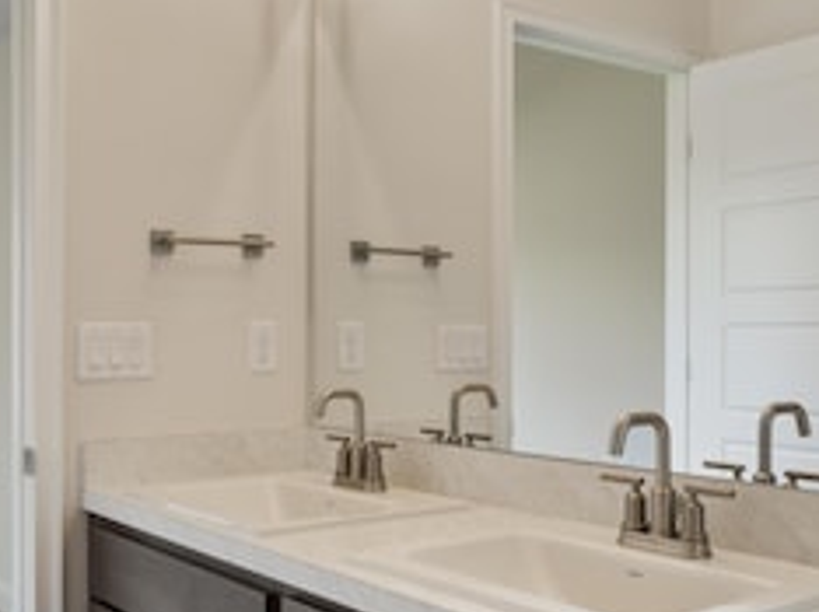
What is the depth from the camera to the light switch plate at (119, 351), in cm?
226.4
